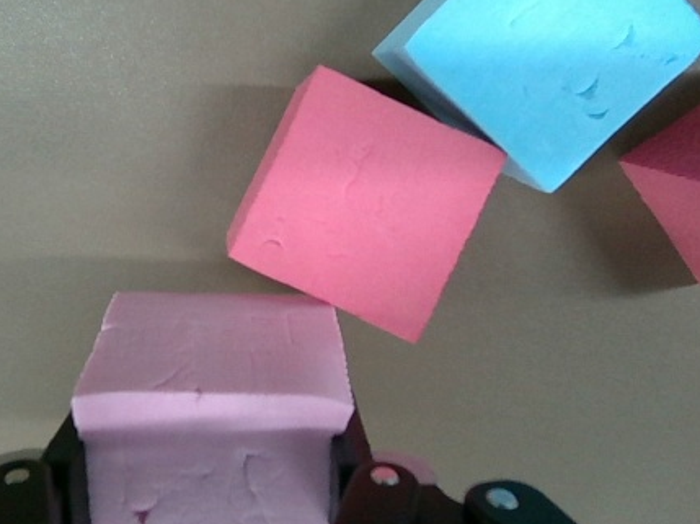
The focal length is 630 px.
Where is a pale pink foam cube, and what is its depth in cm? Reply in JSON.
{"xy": [212, 399], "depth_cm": 12.8}
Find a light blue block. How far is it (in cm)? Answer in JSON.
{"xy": [553, 31], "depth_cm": 17.0}
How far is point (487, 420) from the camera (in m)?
0.258
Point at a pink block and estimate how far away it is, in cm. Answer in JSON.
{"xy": [361, 204], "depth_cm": 18.1}
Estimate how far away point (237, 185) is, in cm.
24.2
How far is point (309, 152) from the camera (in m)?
0.178
